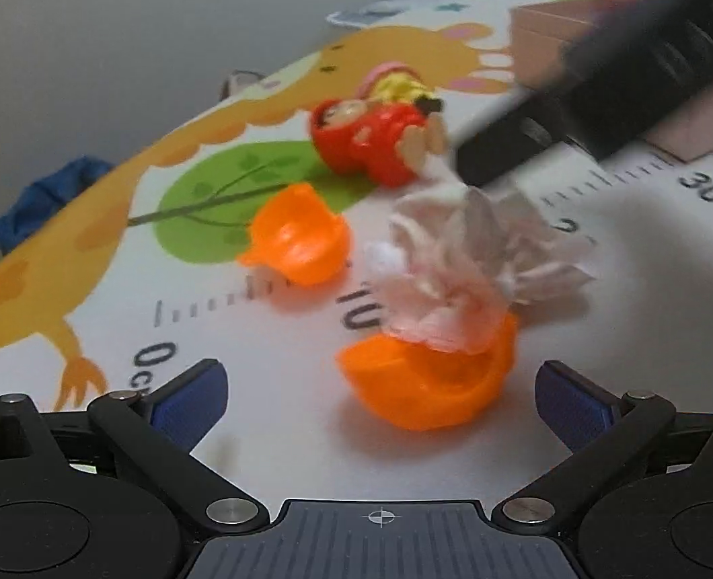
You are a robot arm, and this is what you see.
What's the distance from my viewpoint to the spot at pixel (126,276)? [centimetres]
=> 26.5
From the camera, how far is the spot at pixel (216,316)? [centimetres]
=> 23.0
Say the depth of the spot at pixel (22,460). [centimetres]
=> 6.7
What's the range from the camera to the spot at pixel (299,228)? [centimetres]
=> 23.2
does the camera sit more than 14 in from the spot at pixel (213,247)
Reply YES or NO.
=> NO
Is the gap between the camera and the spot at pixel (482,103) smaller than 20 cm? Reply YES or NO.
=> NO
